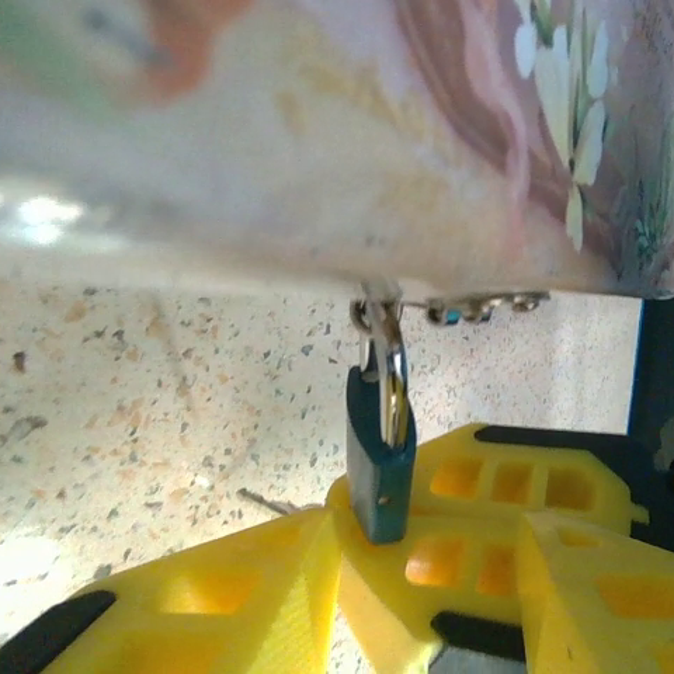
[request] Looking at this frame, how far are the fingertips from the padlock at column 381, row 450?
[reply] 1.7 centimetres
